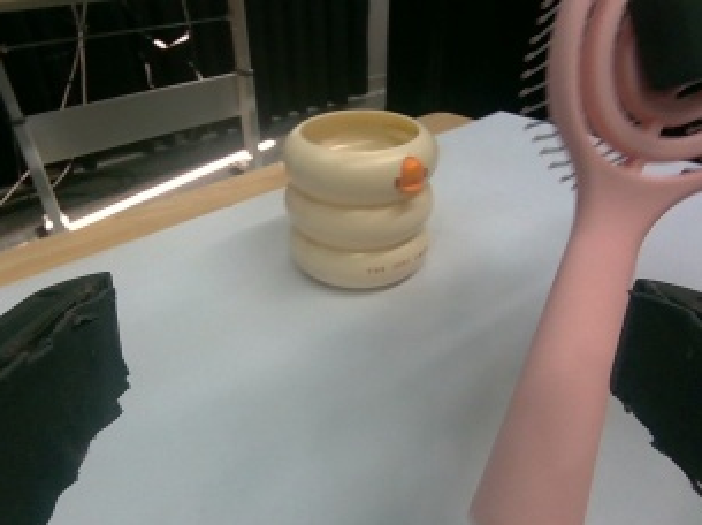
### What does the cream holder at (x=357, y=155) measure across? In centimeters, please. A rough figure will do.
10

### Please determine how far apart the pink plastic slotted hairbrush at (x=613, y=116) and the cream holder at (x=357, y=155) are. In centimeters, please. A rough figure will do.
17

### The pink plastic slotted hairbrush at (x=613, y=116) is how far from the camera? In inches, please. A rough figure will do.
5

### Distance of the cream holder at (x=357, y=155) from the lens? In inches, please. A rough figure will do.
11

